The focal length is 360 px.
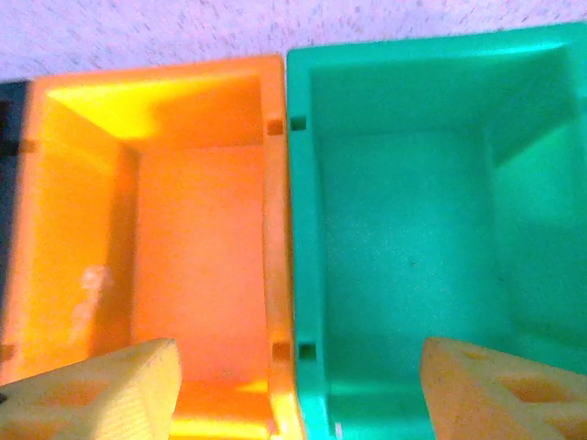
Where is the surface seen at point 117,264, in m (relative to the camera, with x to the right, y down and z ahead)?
(-0.102, 0.024, 0.206)

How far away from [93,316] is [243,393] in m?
0.09

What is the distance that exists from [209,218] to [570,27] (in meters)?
0.20

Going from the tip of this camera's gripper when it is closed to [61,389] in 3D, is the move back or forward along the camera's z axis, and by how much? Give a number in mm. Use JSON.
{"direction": "back", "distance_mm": 24}

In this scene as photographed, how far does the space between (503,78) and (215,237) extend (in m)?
0.17

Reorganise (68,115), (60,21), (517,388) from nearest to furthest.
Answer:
(517,388), (68,115), (60,21)

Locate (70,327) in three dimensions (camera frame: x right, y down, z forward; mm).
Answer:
(-107, 50, 169)

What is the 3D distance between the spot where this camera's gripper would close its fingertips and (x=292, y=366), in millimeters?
42

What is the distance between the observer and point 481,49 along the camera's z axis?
0.15 meters

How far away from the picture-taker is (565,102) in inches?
5.84

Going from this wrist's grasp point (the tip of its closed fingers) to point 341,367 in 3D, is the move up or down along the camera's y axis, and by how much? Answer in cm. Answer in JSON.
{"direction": "down", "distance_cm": 4.5}

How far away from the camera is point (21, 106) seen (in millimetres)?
166

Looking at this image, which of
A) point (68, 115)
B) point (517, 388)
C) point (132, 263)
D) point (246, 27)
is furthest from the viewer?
point (246, 27)

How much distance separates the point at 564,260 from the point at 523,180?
0.05 meters

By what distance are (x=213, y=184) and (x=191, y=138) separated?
3.1 cm

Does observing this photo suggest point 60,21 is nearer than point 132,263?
No

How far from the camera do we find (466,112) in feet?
0.64

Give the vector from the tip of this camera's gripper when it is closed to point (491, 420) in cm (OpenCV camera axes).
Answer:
(3.3, 0.0, -3.1)

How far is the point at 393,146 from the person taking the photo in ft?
0.71

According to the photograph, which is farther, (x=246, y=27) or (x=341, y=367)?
(x=246, y=27)

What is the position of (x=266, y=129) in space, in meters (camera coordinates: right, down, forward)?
(-0.012, -0.039, 0.150)

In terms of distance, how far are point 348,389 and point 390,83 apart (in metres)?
0.16

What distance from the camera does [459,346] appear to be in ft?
0.27

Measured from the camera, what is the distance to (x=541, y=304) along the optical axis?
168mm

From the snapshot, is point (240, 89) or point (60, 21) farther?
point (60, 21)

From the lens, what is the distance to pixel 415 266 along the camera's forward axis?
20.3 cm

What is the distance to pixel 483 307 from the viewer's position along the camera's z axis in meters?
0.20
